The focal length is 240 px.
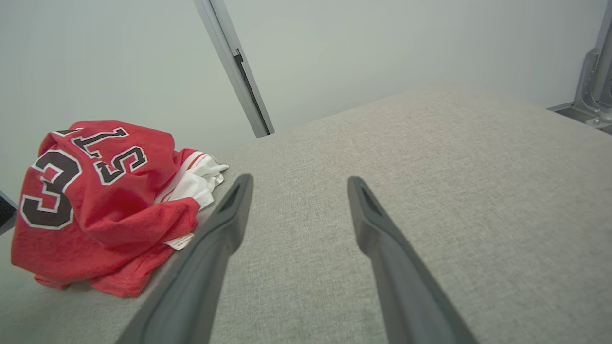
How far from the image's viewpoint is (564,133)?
233 millimetres

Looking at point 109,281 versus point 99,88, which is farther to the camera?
point 99,88

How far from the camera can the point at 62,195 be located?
202 millimetres

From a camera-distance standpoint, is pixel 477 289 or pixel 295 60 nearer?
pixel 477 289

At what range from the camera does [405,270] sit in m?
0.066

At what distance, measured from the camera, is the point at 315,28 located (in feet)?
1.985

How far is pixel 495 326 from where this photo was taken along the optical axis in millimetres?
130

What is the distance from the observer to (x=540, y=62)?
66.7 centimetres

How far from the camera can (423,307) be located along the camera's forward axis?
5.7cm

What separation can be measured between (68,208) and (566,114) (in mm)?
1160

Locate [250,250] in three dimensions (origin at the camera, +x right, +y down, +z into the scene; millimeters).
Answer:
(-50, 71, 215)

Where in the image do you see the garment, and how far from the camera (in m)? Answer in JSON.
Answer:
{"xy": [100, 201], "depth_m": 0.194}

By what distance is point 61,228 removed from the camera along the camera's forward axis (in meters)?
0.208

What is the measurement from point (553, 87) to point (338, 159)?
0.867 metres

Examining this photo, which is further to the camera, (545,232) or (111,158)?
(111,158)

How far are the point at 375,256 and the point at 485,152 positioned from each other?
0.759 feet

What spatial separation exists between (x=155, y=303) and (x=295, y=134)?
36.9 centimetres

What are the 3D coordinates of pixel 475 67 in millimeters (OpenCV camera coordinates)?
(486, -302, 670)
